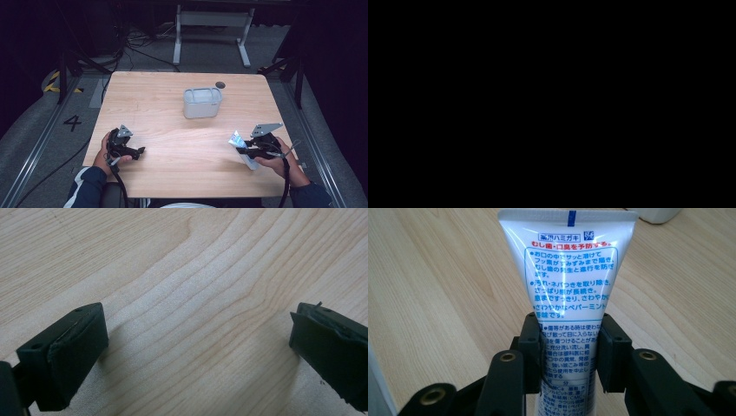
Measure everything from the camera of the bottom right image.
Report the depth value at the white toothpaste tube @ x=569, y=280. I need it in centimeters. about 7.5 centimeters
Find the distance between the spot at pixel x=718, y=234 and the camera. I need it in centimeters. about 22.2 centimeters
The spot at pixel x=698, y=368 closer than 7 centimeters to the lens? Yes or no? no
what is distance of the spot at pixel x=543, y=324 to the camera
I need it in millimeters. about 80 millimeters
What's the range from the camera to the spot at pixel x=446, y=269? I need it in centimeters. about 21.2 centimeters
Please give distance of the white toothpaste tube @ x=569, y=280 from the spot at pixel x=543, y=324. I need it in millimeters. about 21 millimeters
